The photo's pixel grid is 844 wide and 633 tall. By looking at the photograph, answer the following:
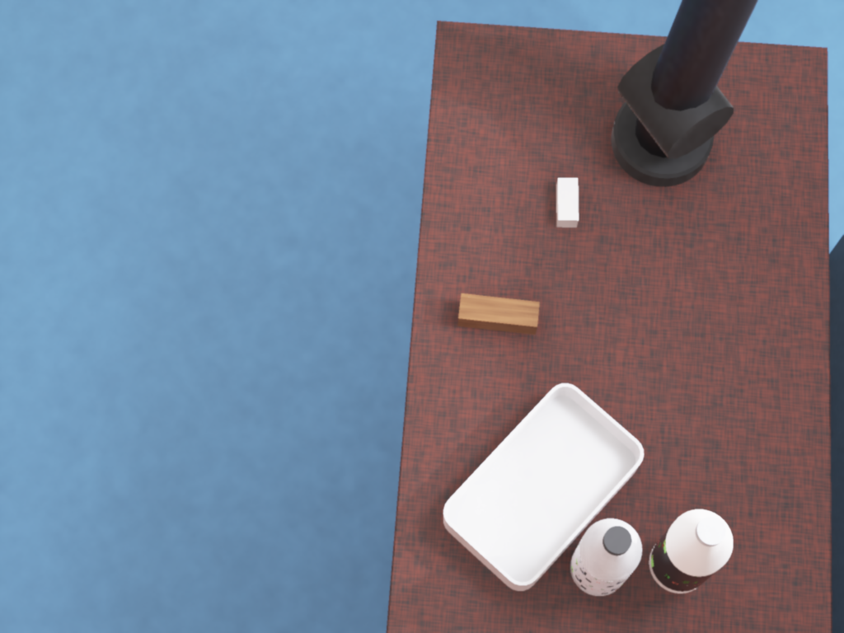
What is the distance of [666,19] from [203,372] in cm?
110.2

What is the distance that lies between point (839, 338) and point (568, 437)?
0.945 meters

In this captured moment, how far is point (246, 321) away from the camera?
8.959 ft

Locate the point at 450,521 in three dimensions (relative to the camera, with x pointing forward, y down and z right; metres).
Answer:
(1.818, 0.243, 0.034)

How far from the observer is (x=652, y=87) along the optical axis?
71.69 inches

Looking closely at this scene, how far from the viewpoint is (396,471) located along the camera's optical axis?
8.678ft

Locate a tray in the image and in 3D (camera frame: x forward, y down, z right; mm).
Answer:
(542, 486), at (1832, 203, 144)

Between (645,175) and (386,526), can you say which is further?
(386,526)

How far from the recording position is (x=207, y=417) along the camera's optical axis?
2.675 metres

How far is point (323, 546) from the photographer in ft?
8.541

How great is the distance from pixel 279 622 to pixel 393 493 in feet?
0.950

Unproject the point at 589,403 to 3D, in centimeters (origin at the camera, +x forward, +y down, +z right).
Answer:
(182.5, 10.3, 19.9)

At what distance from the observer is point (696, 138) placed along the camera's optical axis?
1.859 m

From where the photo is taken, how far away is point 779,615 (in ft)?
5.864

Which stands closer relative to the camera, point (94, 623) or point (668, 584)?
point (668, 584)

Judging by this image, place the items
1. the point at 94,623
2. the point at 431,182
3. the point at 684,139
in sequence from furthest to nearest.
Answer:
the point at 94,623 → the point at 431,182 → the point at 684,139

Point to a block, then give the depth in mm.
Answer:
(567, 203), 1924 mm

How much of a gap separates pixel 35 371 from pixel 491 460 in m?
1.172

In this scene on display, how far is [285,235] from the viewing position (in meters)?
2.782
